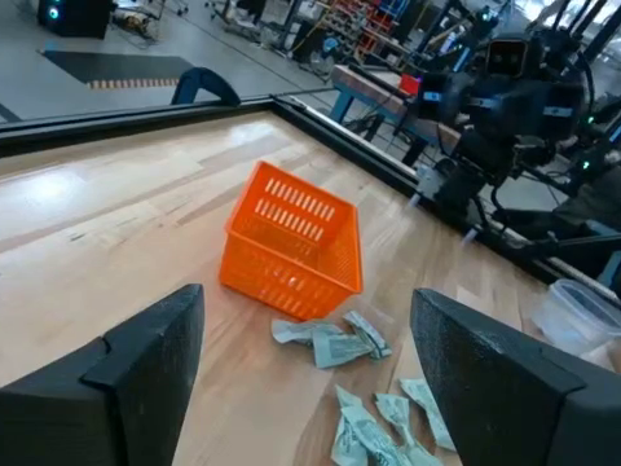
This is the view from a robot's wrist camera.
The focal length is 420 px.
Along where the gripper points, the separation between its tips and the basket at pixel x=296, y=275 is 7 in.
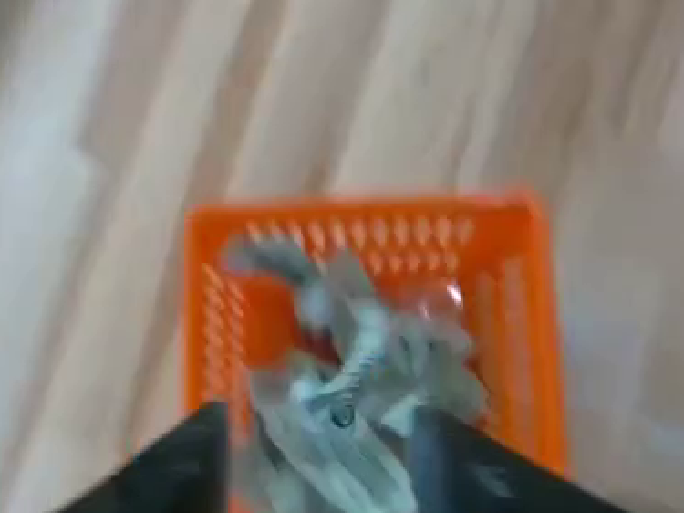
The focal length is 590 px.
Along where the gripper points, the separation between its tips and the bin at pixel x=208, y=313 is 4 in.
